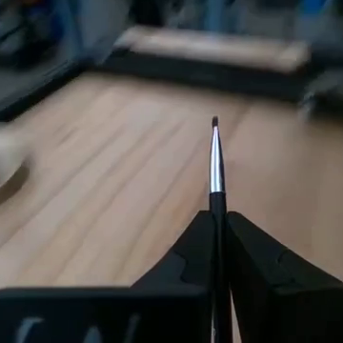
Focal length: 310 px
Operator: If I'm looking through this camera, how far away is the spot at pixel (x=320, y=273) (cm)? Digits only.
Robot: 6.3
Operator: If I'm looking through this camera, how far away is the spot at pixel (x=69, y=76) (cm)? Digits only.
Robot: 43.4
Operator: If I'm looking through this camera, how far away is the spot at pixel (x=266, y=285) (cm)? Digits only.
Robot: 6.2
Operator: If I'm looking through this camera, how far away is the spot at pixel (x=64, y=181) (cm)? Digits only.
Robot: 28.2
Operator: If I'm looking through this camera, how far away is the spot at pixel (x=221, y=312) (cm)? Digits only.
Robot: 8.6
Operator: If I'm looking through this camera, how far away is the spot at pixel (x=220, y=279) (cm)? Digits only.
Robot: 8.9
